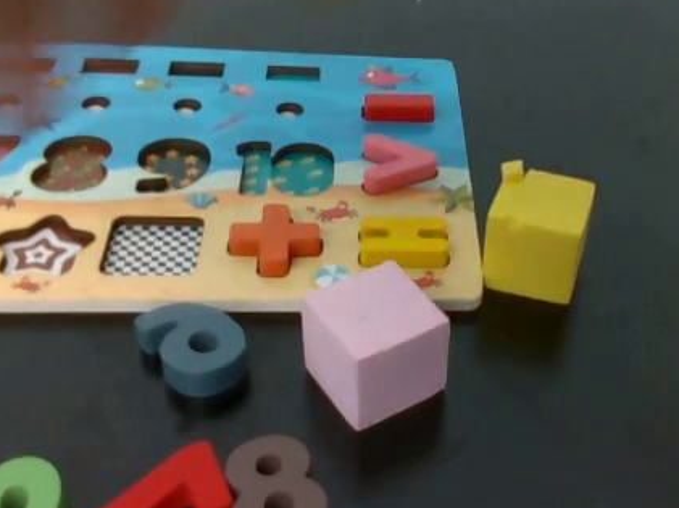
Query: If the pale pink cube @ (378, 336) is tapped gently on its right side as the camera sees it, so it shifts a bit, are the yellow cube @ (539, 215) and the pale pink cube @ (378, 336) closer together or further apart afterwards?
Result: further apart
Query: If you traced a finger across the picture starting from its left side, would it hit the cut-out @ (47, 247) after the pale pink cube @ (378, 336)?
Result: no
Query: If this photo were rotated 180 degrees, which would then sit nearer the bottom edge, the pale pink cube @ (378, 336) or the cut-out?
Result: the cut-out
Query: To protect a centred gripper from the yellow cube @ (539, 215), on which side should a bumper pad go, left or right?
Result: right
Query: Pulling a blind down over this picture from the top, which disappears first: the pale pink cube @ (378, 336) or the cut-out?
Result: the cut-out
